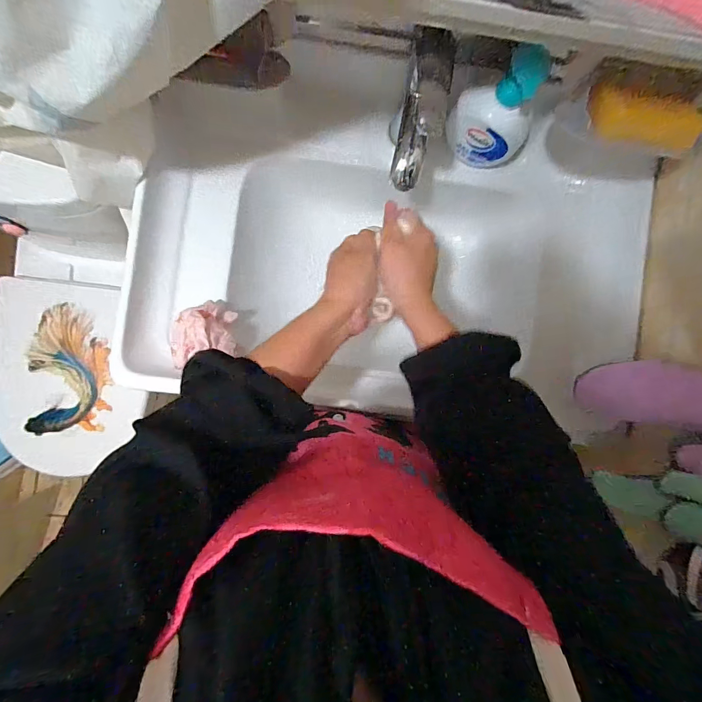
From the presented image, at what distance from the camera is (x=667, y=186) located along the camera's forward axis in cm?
51.0

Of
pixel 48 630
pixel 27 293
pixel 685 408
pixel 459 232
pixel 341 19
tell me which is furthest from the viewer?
pixel 27 293

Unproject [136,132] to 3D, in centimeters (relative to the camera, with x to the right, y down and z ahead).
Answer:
(-26.5, -27.1, 47.0)

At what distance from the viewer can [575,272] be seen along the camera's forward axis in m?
0.555

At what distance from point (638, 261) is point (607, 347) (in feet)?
0.405

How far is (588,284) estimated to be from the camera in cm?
55.0

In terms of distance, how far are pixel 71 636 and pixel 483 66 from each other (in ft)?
2.035

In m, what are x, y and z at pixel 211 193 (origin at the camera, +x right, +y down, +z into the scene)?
(-0.202, -0.227, 0.547)

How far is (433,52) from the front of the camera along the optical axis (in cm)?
43.4

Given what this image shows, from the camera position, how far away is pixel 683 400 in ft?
1.222

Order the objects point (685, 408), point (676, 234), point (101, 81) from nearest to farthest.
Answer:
1. point (101, 81)
2. point (685, 408)
3. point (676, 234)

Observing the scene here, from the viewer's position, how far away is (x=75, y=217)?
856 mm

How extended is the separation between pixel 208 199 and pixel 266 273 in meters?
0.142

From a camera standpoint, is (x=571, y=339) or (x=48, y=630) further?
(x=571, y=339)

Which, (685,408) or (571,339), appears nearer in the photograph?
(685,408)

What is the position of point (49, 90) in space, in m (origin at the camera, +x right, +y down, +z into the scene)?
(-0.240, -0.207, 0.301)

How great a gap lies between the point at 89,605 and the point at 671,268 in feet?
2.292

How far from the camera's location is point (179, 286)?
54.1 centimetres

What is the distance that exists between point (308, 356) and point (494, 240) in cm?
42.4

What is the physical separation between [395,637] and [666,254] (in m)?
0.590

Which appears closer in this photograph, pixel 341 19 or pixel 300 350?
pixel 300 350

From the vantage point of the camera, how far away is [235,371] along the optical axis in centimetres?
35.1

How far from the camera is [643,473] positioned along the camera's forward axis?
0.397 meters
